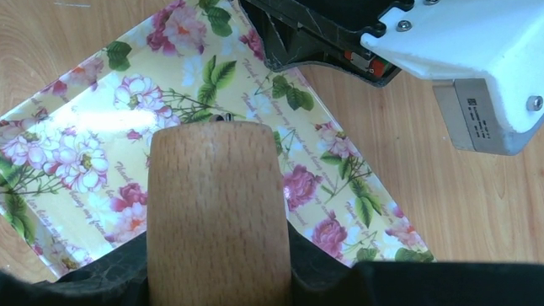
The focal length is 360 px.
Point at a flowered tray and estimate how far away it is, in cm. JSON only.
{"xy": [58, 158], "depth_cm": 23.8}
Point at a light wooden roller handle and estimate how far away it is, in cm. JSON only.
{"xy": [217, 228], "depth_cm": 7.8}
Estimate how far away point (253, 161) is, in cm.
8.3
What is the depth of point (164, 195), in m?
0.081
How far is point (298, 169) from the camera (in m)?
0.277
